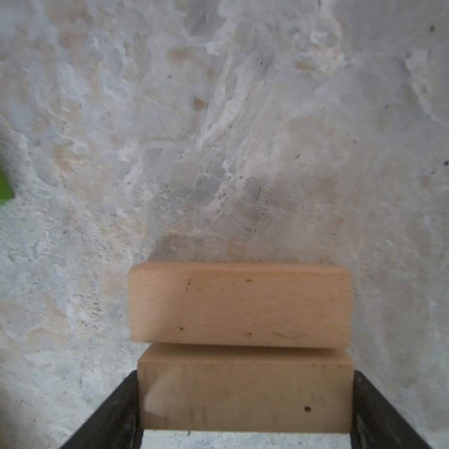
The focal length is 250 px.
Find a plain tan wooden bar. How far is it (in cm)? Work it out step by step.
Position in the image: (234, 388)
Endpoints: (139, 385), (352, 392)
Apparent size = sqrt((352 - 139)**2 + (392 - 385)**2) = 213 px
Physical size ~ 7.0 cm
Distance = focal length * physical size / apparent size = 250 * 7.0 / 213 = 8.2 cm
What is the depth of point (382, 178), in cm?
9.4
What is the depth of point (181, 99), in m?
0.094
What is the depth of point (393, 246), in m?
0.096
